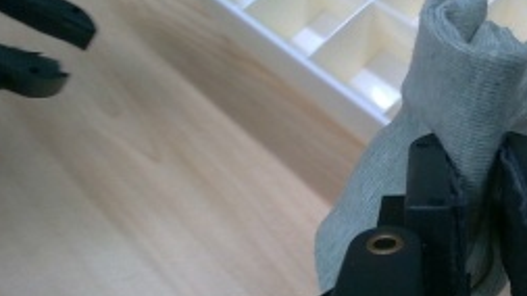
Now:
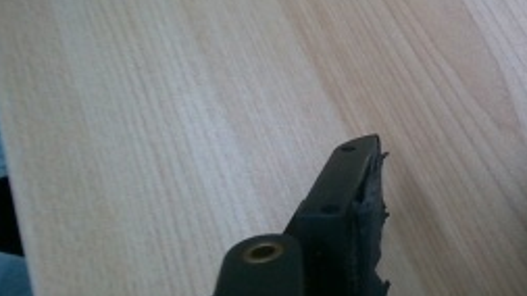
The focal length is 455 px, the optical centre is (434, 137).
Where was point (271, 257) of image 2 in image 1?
on the gripper
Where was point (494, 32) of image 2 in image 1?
[285, 269]
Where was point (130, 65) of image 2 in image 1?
out of view
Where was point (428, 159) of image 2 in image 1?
out of view
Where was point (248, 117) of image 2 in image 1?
out of view
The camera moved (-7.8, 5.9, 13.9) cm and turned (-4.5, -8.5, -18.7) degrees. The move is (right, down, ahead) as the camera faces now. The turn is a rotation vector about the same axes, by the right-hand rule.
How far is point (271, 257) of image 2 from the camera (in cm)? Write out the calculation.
Same point in image 1: it moves with the camera, so can't triangulate
Estimated depth ~ 6.3 cm
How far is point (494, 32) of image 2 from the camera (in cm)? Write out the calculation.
Same point in image 1: (285, 269)
Lens distortion: small
With the camera's turn undone = (285, 269) rotated by (4.5, 8.5, 18.7) degrees = (331, 186)
Parallax in x = 331 - 494 = -163 px
Pixels from centre = 331 - 434 = -103 px
Depth = (focal length * move right - pixels from centre * move ahead) / parallax = (455 * (-7.8) - (-103) * 13.9) / (-163) = (-3549 - (-1431.7)) / (-163) = -2117.3 / (-163) = 13.0 cm
